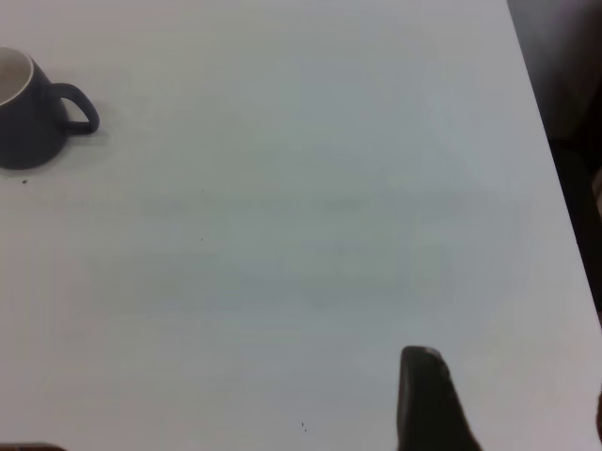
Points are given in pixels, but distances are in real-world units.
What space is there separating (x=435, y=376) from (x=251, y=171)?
0.46 meters

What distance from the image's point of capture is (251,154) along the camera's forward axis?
1.856 ft

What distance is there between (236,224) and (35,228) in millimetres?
182

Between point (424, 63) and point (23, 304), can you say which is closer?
point (23, 304)

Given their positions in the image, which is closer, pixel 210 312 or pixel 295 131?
pixel 210 312

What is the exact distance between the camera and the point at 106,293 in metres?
0.49

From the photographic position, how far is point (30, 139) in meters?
0.52

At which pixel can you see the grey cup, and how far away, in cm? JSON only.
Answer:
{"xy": [27, 108], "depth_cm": 49.0}

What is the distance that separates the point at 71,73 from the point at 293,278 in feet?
1.09

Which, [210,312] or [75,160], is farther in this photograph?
[75,160]

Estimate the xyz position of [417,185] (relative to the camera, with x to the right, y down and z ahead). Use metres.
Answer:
(0.116, -0.043, 0.549)

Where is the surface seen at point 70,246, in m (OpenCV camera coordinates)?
(-0.202, 0.015, 0.517)

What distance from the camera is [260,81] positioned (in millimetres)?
610

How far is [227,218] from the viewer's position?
0.53 meters

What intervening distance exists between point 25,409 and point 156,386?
10.1 centimetres

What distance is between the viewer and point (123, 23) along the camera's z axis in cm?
64.7

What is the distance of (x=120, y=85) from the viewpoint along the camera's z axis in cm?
60.6

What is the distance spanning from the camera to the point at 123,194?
54.2 cm
